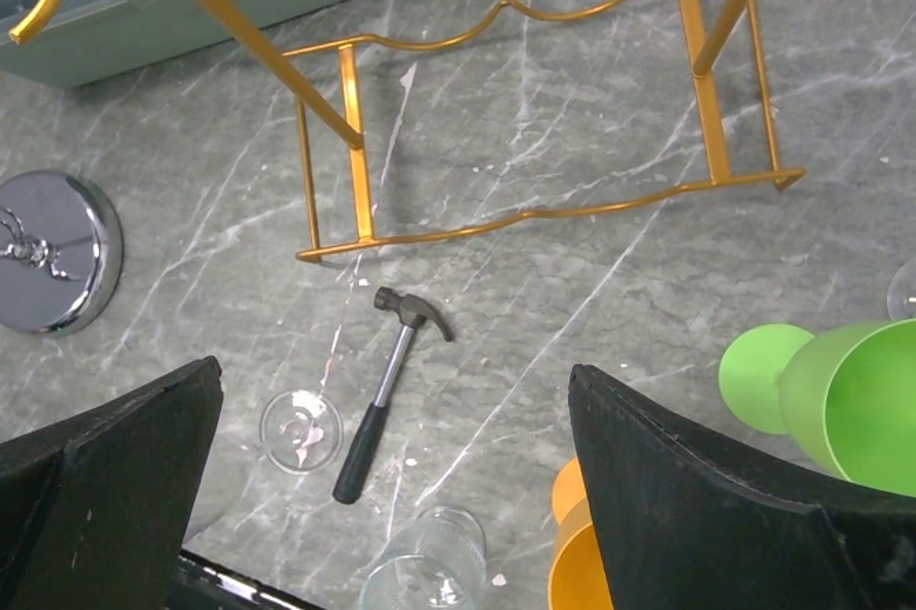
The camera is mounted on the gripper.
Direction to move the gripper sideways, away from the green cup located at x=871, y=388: left.
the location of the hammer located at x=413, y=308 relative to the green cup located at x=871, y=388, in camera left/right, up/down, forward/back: 248 mm left, 41 mm up and 124 mm forward
